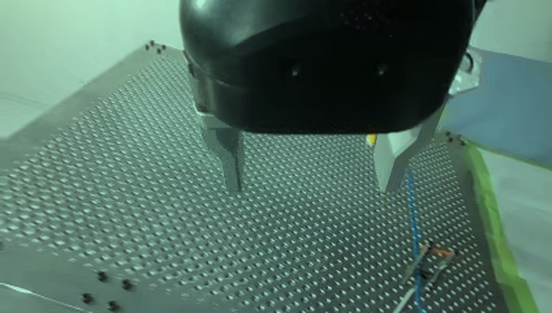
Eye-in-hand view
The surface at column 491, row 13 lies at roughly 126.0 centimetres from the camera.
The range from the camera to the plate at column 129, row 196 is 57.5 centimetres.
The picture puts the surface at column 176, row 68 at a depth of 92.8 centimetres.
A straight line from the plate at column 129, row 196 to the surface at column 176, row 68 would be 44.8 centimetres long.
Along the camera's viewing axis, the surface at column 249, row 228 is 57.8 centimetres out.
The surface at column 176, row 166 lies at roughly 65.1 centimetres from the camera.
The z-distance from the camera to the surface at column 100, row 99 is 75.2 centimetres.
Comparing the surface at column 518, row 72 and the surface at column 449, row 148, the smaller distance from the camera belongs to the surface at column 449, row 148.
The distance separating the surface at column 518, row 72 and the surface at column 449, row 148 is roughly 52.9 centimetres.
